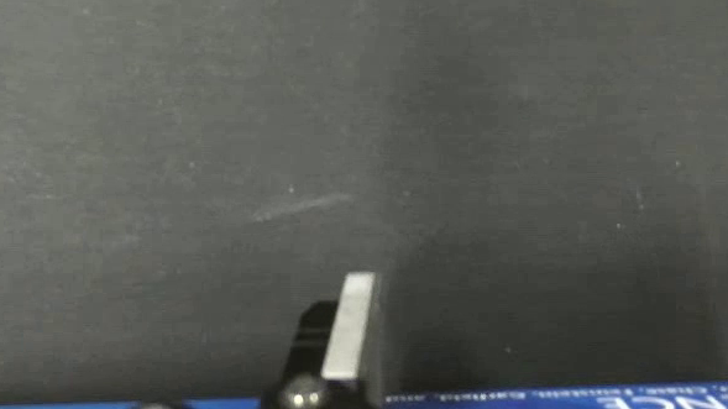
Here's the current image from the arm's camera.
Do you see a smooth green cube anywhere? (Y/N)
N
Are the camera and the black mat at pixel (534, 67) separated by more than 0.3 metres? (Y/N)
N
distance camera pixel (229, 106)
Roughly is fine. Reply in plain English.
Close to 0.18 metres.
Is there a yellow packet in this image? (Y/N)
N
